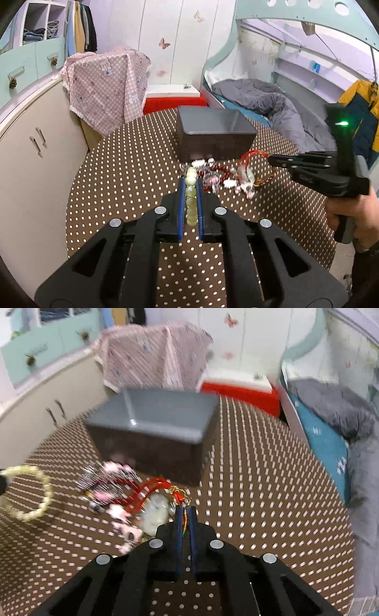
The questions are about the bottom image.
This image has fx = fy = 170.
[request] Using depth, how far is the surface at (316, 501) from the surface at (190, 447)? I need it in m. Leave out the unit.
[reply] 0.17
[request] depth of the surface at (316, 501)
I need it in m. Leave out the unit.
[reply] 0.17
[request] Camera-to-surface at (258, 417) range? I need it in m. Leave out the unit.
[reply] 0.28
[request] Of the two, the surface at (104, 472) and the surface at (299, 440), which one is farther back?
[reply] surface at (299, 440)
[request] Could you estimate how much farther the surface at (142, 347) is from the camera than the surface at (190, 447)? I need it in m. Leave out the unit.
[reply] 0.62
